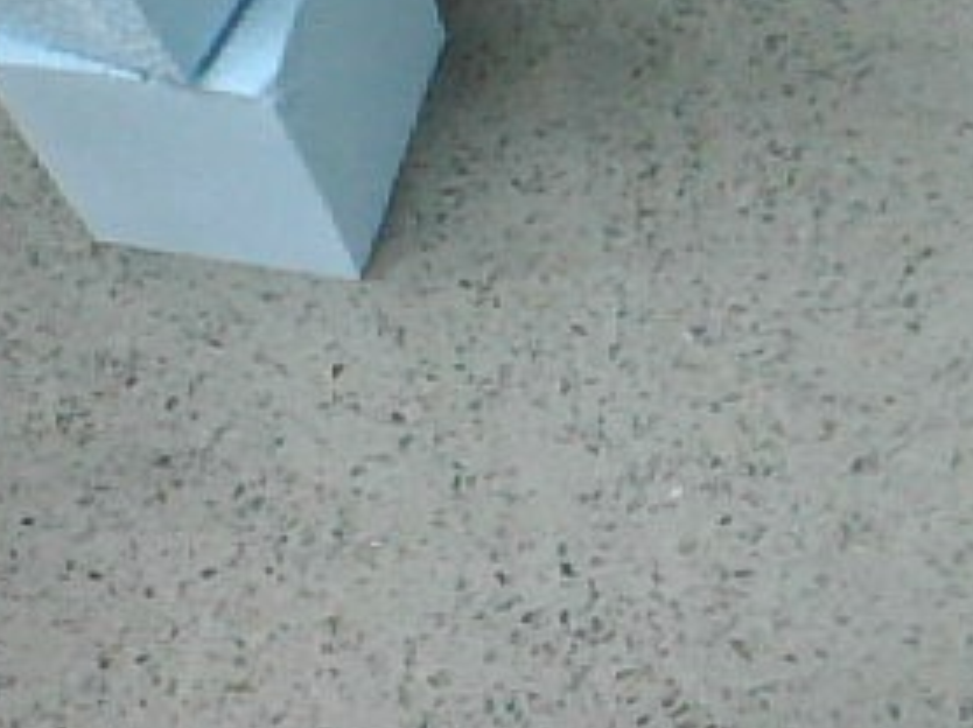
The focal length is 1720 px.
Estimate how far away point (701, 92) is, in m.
0.333
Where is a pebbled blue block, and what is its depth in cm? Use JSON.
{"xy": [260, 162], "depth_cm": 30.4}
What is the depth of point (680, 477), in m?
0.299
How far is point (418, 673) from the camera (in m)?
0.296
